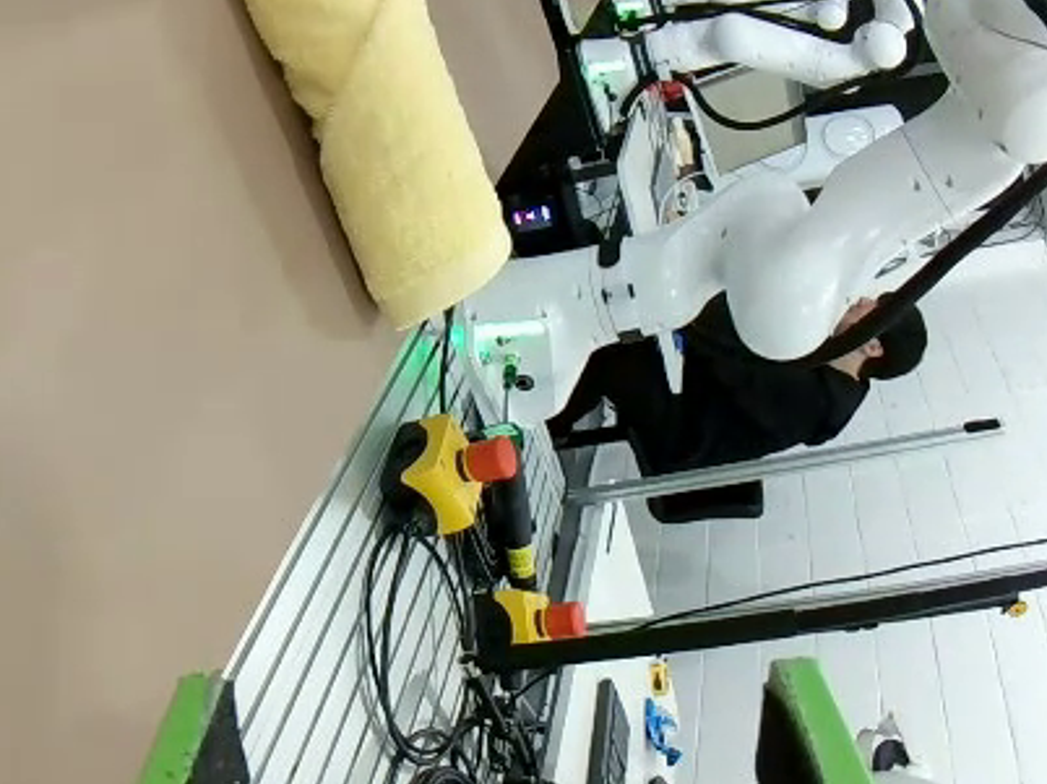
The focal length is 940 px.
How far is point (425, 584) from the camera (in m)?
0.824
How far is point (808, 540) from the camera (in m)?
2.959
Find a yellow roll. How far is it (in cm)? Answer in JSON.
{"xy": [365, 87], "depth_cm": 41.0}
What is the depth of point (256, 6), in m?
0.401
